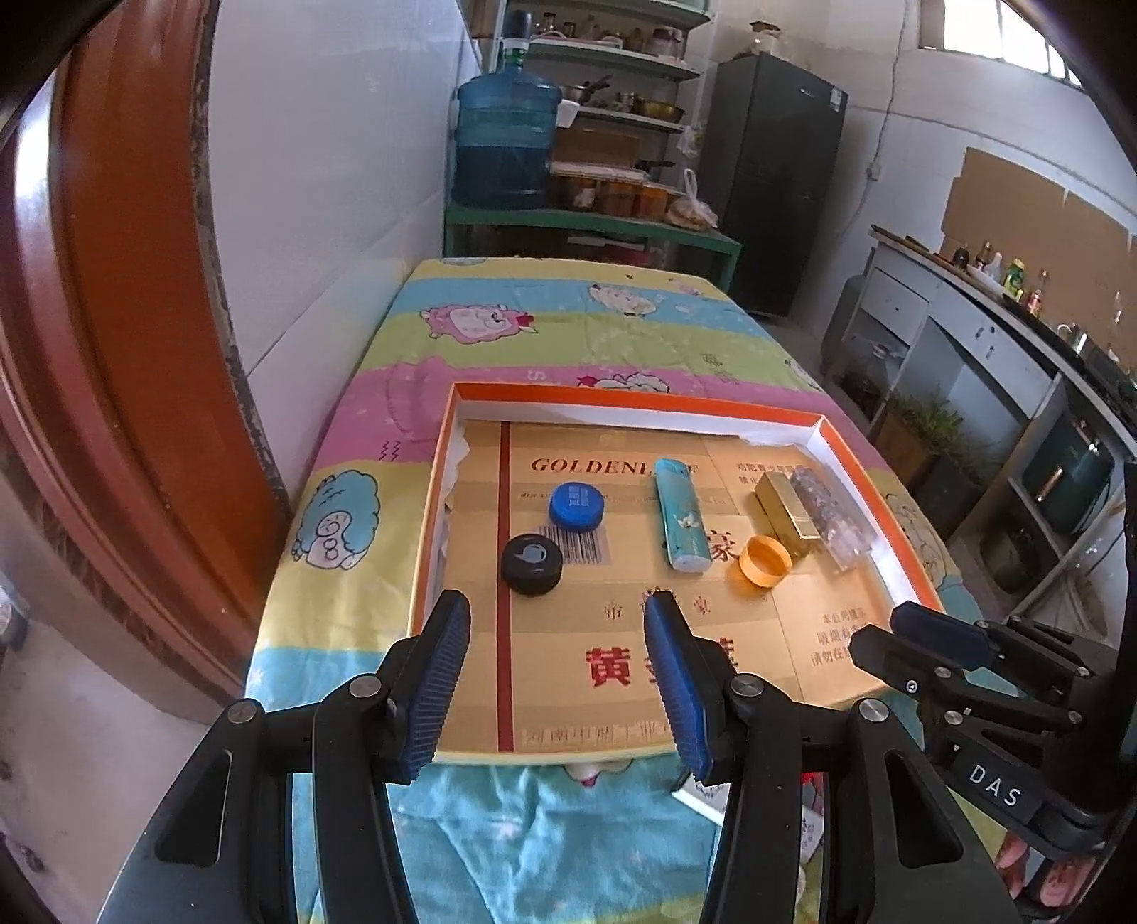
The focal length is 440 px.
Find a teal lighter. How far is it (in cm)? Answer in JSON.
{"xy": [681, 523], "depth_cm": 23.6}
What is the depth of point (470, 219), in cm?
94.9
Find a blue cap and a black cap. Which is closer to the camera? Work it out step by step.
Blue cap: at (576, 505), depth: about 23.6 cm
Black cap: at (531, 563), depth: about 20.5 cm
Compare the depths: 20.5 < 23.6
Closer: black cap
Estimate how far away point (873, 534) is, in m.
0.258
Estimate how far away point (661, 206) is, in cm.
103.4
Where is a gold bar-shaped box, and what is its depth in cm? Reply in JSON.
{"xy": [786, 503], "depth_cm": 25.4}
